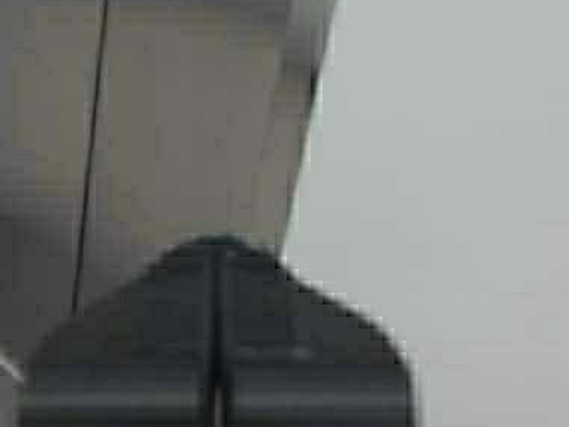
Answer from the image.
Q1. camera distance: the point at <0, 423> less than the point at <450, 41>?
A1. no

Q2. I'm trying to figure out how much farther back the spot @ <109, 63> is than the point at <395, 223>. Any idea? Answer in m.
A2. 0.614 m

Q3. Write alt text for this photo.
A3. Blurry wrist-camera view of a dark gripper in front of beige panels and a pale grey surface.

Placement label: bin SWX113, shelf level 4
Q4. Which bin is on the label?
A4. SWX113

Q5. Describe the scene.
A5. A dark, two-part gripper rises from the bottom of a blurry photo. Behind it, on the left, are beige and grey panel-like surfaces with a thin dark line running down them. The right side is a plain, pale grey surface.

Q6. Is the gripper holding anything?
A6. Nothing that can be seen.

